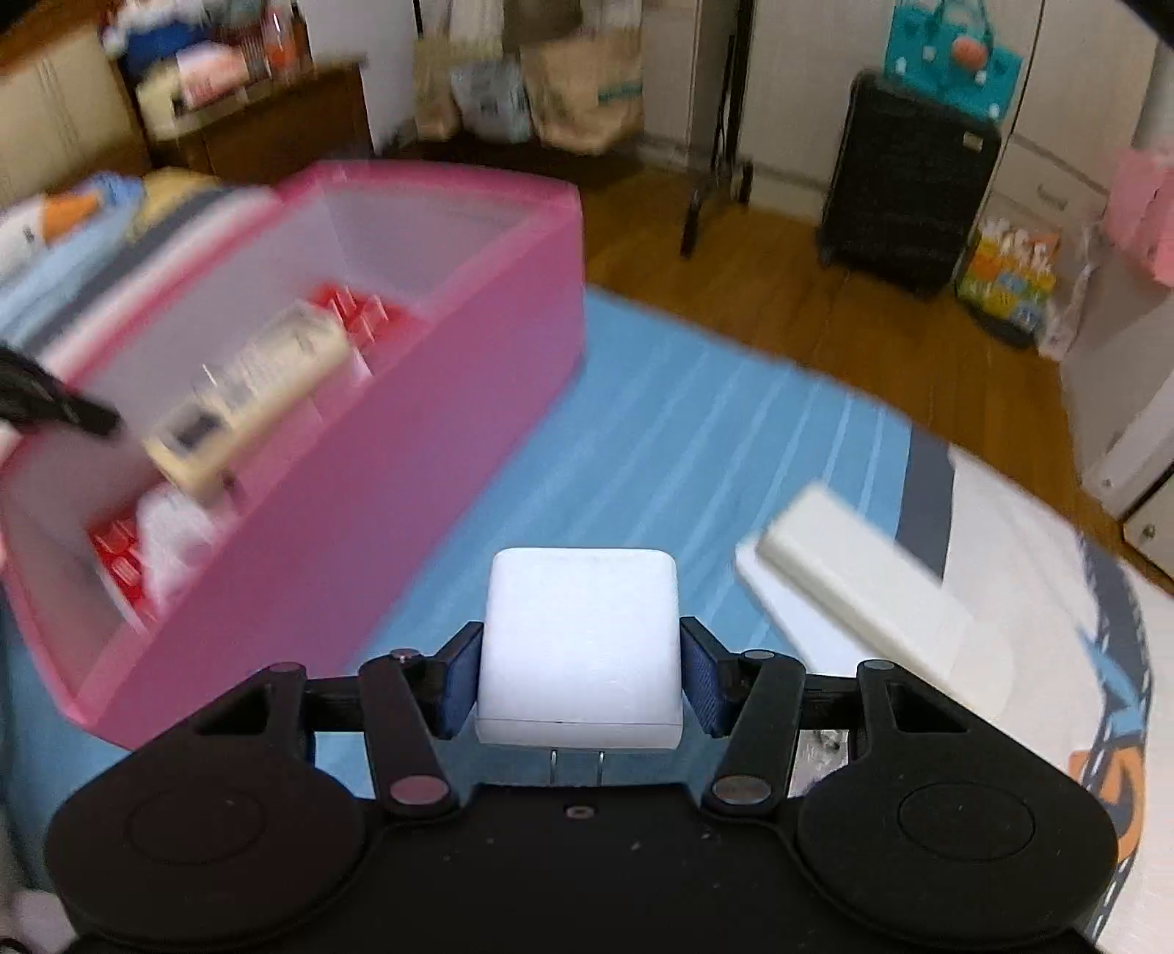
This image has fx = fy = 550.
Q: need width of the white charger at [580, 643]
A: 4.6 cm
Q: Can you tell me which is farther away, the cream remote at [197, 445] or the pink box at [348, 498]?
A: the cream remote
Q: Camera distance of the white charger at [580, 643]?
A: 12.4 cm
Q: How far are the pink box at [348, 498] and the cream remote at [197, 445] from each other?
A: 12.5 cm
